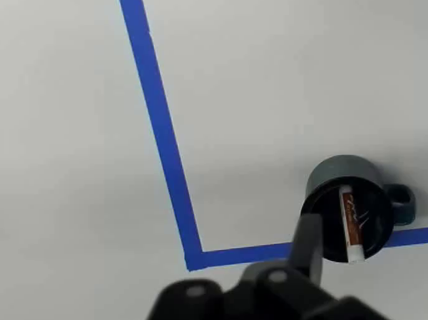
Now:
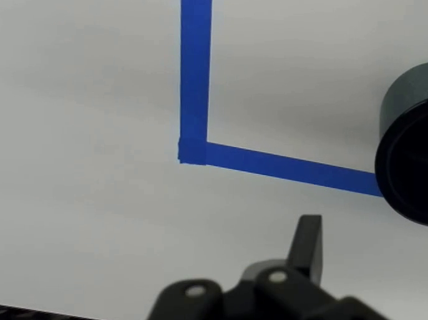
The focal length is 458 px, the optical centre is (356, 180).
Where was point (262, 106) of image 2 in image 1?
[232, 218]
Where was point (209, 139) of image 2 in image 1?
[204, 250]
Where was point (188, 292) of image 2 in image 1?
on the gripper
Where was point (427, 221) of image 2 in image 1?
[346, 260]
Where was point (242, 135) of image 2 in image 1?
[224, 240]
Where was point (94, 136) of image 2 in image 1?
[129, 271]
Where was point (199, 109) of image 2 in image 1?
[192, 232]
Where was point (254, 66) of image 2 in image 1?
[218, 195]
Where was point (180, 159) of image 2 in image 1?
[188, 269]
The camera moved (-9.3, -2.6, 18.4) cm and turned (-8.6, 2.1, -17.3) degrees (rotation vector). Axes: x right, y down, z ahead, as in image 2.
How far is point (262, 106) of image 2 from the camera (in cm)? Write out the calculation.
Match in image 1: (232, 218)
Lens distortion: small
Corrected for the turn = (232, 218) rotated by (8.6, -2.1, 17.3) degrees = (218, 108)
Shift in x = 218 - 262 = -44 px
Pixels from centre = 218 - 356 = -138 px
Depth = (focal length × move right - pixels from centre × move ahead) / shift = (458 × (-9.3) - (-138) × 18.4) / (-44) = (-4259.4 - (-2539.2)) / (-44) = -1720.2 / (-44) = 39.1 cm
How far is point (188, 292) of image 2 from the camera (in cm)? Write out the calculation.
Match in image 1: it moves with the camera, so can't triangulate
Depth by eye ≈ 10.5 cm
